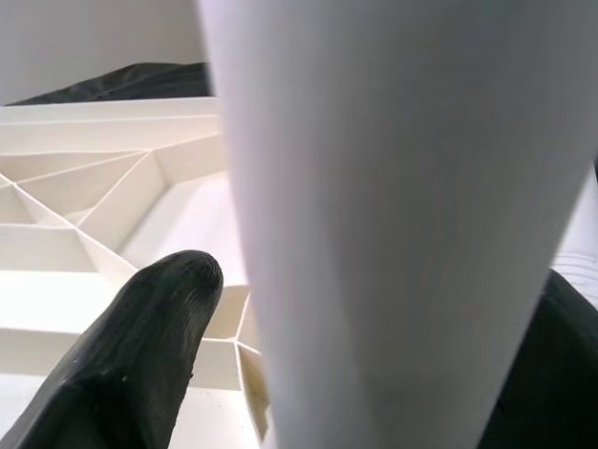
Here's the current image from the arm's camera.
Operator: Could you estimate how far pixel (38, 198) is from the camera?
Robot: 269mm
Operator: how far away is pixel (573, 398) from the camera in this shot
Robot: 61mm
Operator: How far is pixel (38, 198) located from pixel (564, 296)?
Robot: 307mm
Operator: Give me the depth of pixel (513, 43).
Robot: 50mm
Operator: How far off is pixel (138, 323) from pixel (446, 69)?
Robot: 60mm
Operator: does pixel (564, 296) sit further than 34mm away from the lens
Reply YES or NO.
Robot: YES
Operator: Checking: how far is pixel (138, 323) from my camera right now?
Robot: 64mm
